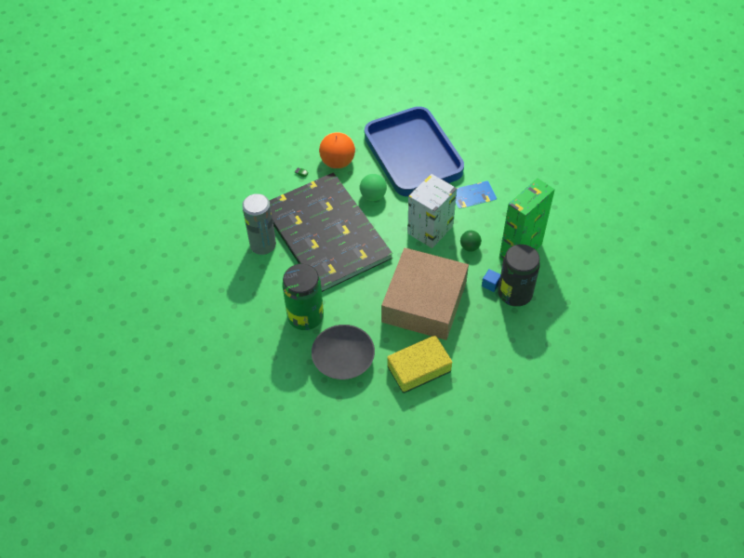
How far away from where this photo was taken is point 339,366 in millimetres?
1705

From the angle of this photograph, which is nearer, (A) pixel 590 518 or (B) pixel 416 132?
(A) pixel 590 518

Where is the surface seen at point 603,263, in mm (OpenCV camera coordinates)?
(459, -31, 1838)

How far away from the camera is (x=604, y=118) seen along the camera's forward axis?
6.780ft

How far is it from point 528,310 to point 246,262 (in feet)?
1.85

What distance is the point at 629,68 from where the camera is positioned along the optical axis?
2158 mm

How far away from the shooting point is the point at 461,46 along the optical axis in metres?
2.21

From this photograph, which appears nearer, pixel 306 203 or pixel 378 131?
pixel 306 203

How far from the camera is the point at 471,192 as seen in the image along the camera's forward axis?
194.7cm

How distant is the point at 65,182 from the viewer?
1.98 m

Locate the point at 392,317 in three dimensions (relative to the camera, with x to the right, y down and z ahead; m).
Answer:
(0.039, 0.073, 1.737)

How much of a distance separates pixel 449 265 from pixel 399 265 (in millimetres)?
96

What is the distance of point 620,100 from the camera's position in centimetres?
209.8

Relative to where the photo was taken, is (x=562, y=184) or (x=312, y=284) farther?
(x=562, y=184)

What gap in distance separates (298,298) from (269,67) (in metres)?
0.74

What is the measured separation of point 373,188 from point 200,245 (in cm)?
37.1

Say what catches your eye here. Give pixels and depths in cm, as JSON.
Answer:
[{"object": "card", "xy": [474, 194], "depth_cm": 194.2}, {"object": "tray", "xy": [413, 149], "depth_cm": 201.5}]

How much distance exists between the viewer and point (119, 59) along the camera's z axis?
2195 millimetres
